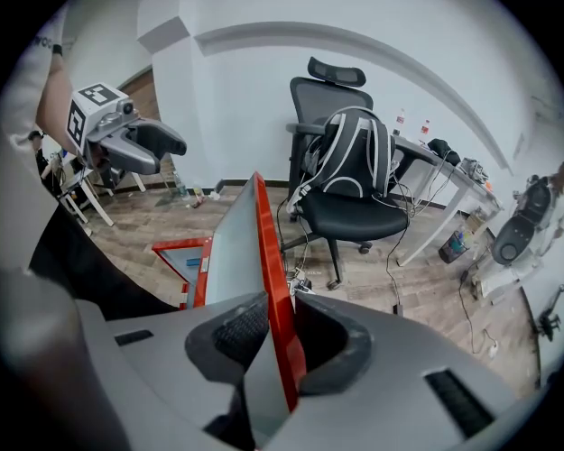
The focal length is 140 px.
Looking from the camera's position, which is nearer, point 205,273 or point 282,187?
point 205,273

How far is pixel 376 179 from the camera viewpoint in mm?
451

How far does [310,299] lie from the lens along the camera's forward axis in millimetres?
97

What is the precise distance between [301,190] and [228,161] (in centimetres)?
109.3

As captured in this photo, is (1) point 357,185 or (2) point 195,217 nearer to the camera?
(1) point 357,185

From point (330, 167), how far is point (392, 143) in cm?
26.9

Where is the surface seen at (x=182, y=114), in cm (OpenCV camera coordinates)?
(-82.9, -93.4, 80.1)

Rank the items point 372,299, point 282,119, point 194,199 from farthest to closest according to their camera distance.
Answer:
point 194,199 > point 282,119 > point 372,299

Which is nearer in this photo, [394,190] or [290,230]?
[290,230]

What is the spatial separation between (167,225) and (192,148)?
0.74 m

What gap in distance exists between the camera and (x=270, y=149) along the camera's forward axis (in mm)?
1200

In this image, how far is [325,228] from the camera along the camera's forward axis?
45.3 centimetres

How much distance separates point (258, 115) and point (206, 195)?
3.074 ft

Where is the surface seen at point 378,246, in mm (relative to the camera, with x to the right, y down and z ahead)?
(772, 169, 952)

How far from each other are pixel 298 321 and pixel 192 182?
1.57m

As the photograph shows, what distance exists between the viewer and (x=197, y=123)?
874mm

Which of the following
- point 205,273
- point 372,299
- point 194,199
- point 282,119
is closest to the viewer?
point 205,273

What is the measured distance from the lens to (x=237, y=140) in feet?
3.72

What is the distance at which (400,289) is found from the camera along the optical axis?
702 millimetres

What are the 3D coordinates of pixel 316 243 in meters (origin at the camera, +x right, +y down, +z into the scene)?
(0.249, 0.128, 0.969)

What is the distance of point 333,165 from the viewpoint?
0.47 metres

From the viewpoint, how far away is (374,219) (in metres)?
0.49

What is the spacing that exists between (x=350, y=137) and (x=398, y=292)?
965mm
